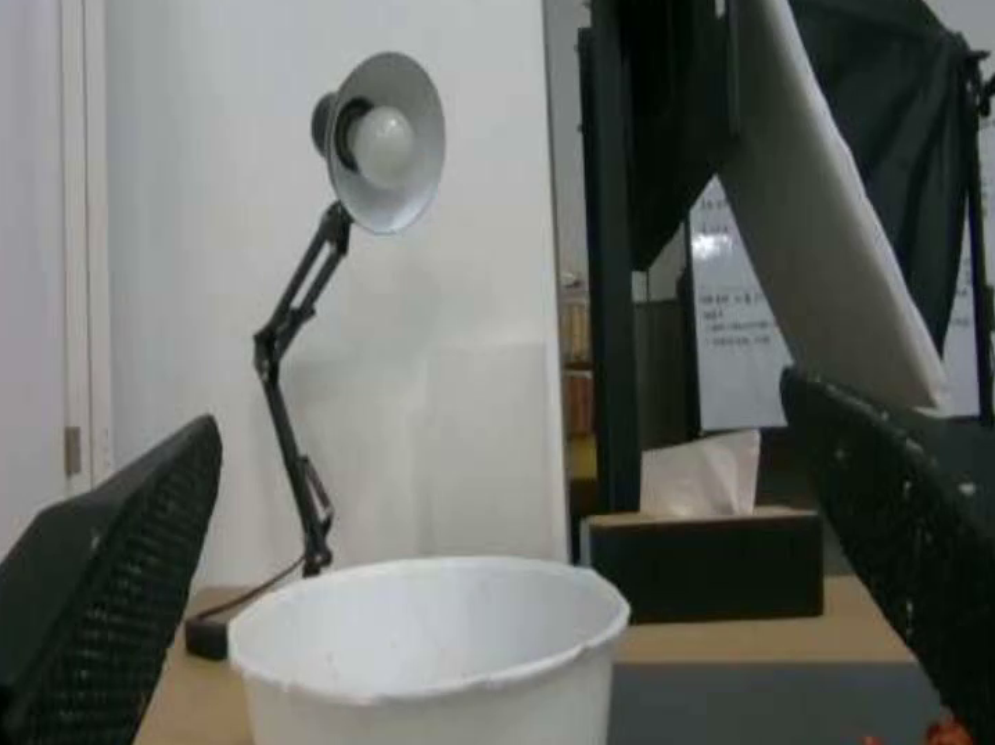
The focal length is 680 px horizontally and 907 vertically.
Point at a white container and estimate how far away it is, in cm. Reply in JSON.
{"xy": [498, 693], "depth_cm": 29.5}
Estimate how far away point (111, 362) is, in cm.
103.4
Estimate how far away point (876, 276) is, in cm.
90.3
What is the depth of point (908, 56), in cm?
107.2
